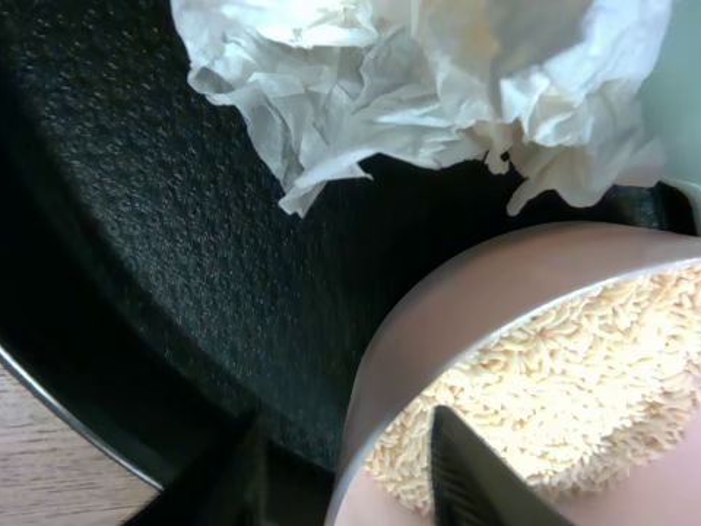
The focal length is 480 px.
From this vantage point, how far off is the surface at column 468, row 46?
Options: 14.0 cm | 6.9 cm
6.9 cm
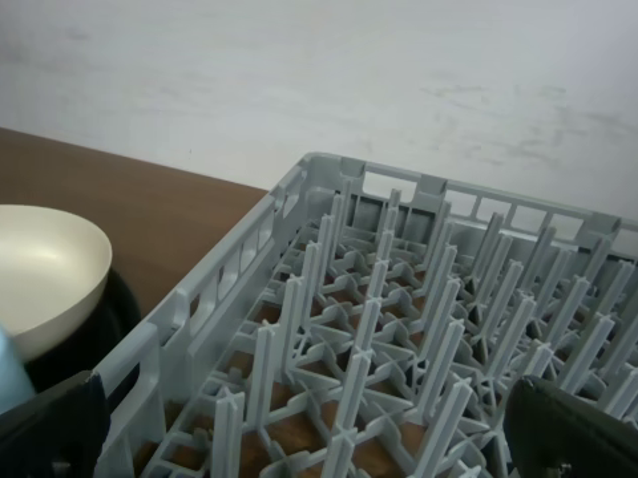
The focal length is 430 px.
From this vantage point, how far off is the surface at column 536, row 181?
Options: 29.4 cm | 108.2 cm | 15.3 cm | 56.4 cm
56.4 cm
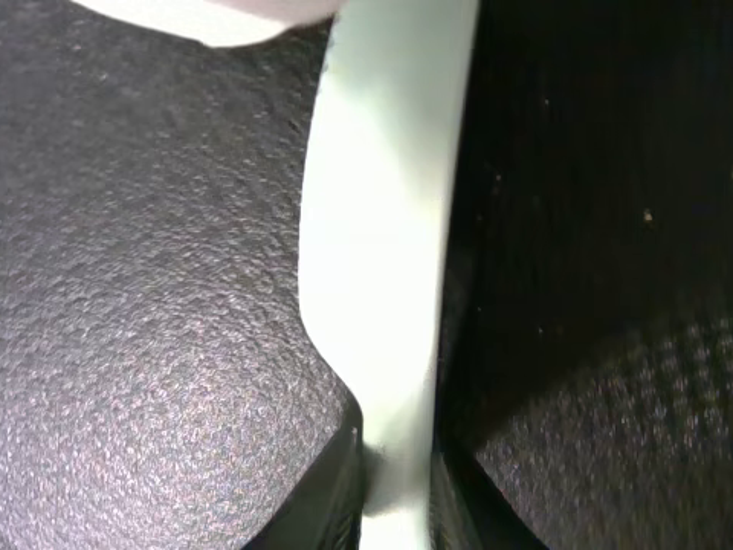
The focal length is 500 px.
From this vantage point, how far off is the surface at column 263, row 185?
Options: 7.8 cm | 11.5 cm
7.8 cm
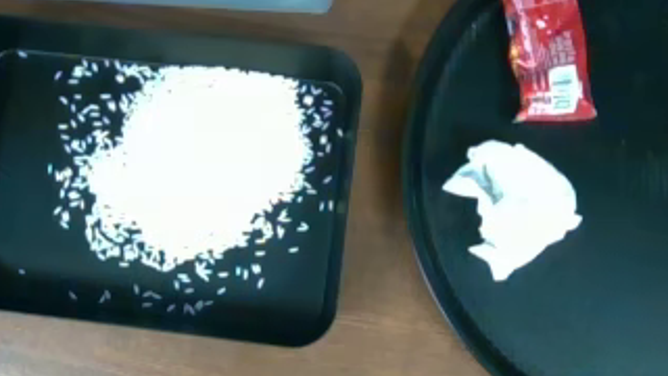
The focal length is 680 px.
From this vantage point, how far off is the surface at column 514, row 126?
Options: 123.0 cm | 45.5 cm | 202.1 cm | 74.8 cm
45.5 cm
